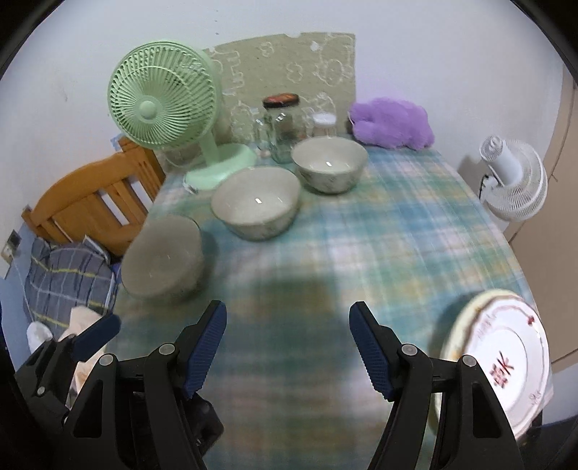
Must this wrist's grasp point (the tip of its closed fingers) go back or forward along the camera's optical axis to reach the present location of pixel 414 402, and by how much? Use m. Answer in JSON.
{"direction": "back", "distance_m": 0.082}

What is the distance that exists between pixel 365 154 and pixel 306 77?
10.50 inches

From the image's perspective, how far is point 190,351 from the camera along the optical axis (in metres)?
0.07

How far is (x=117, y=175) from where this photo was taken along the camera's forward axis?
500mm

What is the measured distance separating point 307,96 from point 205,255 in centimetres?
42.8

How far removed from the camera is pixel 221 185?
311 millimetres

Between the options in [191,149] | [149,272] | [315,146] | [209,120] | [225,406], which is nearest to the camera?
[225,406]

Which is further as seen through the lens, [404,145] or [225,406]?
[404,145]

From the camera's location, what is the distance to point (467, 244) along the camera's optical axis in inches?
10.81

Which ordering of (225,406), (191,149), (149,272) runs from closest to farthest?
1. (225,406)
2. (149,272)
3. (191,149)

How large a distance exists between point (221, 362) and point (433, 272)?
0.970 feet

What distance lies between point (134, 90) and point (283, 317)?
0.39 meters

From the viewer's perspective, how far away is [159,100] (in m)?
0.23

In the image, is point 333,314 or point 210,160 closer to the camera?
point 333,314

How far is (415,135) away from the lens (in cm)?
41.9

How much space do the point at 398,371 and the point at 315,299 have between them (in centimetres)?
19.6

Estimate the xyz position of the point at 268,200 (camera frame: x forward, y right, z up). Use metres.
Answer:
(0.340, -0.028, 0.073)

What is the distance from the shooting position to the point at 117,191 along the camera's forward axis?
55.1 centimetres

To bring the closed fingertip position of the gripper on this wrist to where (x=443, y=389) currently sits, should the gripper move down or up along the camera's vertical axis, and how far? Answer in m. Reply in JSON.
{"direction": "down", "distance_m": 0.019}

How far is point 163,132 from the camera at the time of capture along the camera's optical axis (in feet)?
0.93

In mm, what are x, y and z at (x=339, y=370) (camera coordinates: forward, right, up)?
(206, 55, -130)

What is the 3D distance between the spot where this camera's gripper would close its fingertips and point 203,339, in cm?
5.9

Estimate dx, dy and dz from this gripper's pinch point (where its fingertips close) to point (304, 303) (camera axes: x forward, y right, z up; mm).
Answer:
(130, 19, -30)

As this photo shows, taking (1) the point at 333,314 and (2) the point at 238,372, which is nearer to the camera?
(2) the point at 238,372

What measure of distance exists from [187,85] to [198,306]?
1.019 feet

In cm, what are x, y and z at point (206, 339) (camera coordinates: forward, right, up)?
(8.5, -3.5, -4.0)

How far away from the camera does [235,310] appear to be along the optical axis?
0.861ft
